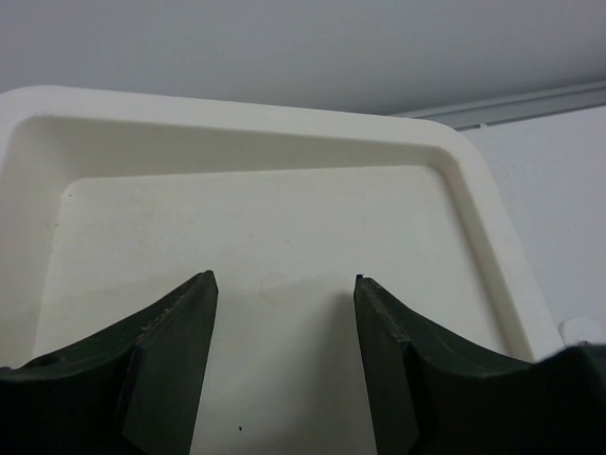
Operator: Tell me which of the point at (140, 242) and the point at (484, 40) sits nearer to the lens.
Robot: the point at (140, 242)
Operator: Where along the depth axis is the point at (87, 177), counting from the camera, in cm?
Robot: 17.1 cm
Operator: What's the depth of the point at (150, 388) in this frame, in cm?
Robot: 8.7 cm
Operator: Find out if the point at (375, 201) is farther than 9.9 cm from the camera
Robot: yes
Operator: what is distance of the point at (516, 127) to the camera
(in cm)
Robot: 53.3 cm
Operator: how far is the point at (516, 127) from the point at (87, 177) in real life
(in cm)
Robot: 52.6 cm
